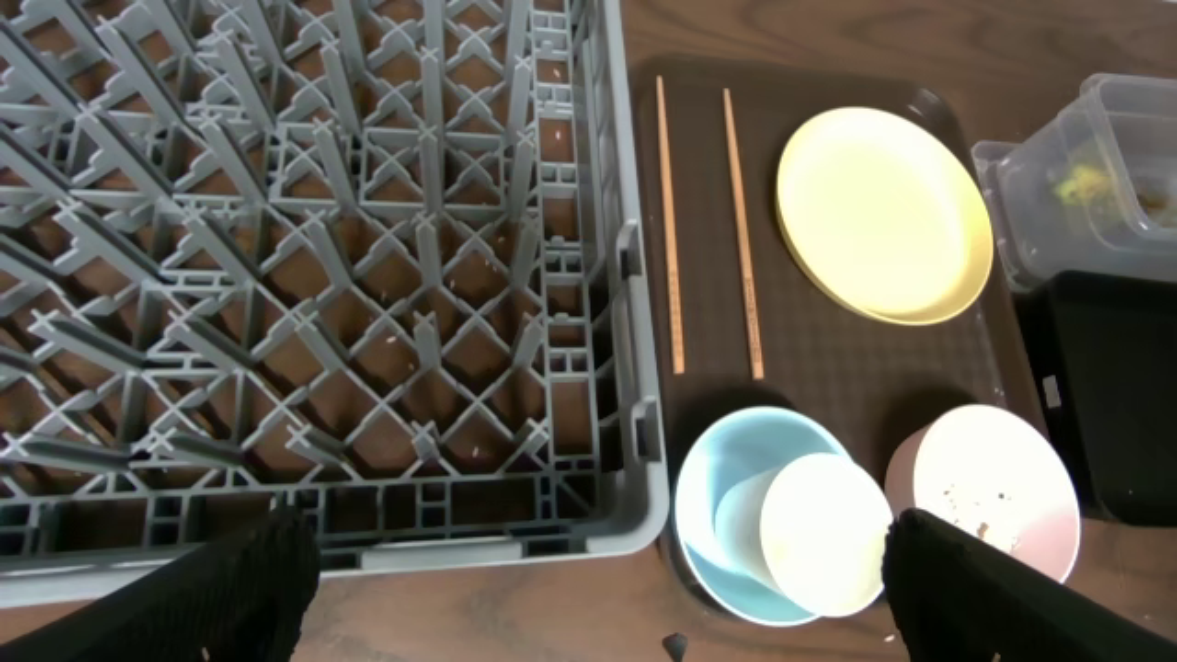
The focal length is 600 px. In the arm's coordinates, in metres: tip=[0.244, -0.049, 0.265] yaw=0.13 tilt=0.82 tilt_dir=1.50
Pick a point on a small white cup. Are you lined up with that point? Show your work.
Small white cup: at (802, 517)
Spot straight below the gripper: (502, 541)
Error right in the picture: about 0.148 m
Error up in the picture: about 0.013 m
Picture right, in the arm's axes = (cos(yaw), sin(yaw)) = (cos(0.13), sin(0.13)) = (0.992, 0.130)
Picture up, in the arm's axes = (-sin(yaw), cos(yaw)) = (-0.130, 0.992)
Move = error right * picture right + error up * picture up = 0.148 * (0.992, 0.130) + 0.013 * (-0.130, 0.992) = (0.145, 0.032) m
Target = tip + move = (0.244, -0.049) + (0.145, 0.032) = (0.389, -0.017) m
Distance to move = sqrt(0.145^2 + 0.032^2) = 0.148 m
Lined up (within 0.02 m)? 0.148 >= 0.02, so no
